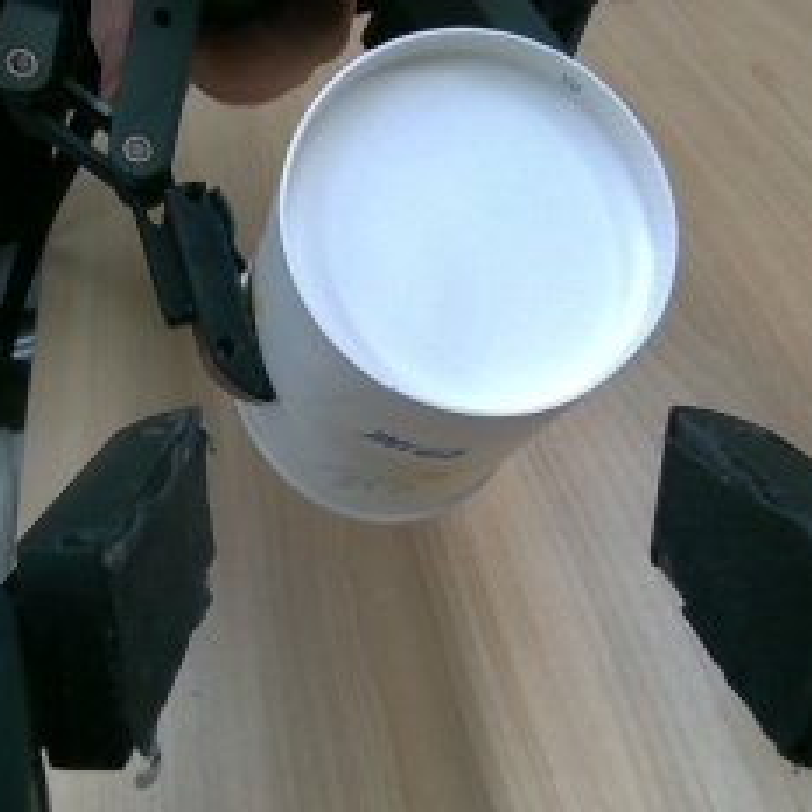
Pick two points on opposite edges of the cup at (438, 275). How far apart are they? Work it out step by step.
Real size ~ 5.7 cm
Endpoints: (297, 135), (567, 404)
Size in pixels = sqrt((567 - 297)**2 + (404 - 135)**2) = 381 px
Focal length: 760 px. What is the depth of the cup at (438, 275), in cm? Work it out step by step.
Depth = focal length * real size / size in pixels = 760 * 5.7 / 381 = 11.4 cm
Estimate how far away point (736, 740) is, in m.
0.189
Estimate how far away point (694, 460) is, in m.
0.086
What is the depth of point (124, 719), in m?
0.069
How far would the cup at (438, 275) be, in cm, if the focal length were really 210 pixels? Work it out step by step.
Depth = focal length * real size / size in pixels = 210 * 5.7 / 381 = 3.1 cm
